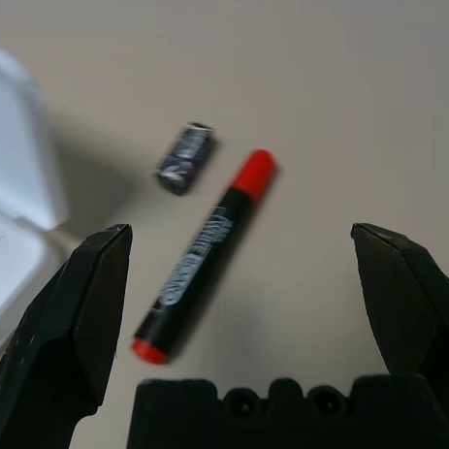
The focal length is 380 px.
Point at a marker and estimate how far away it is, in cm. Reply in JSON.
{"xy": [158, 335], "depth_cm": 16.4}
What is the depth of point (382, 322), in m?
0.100
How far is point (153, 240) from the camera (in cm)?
20.4
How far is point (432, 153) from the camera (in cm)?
22.1
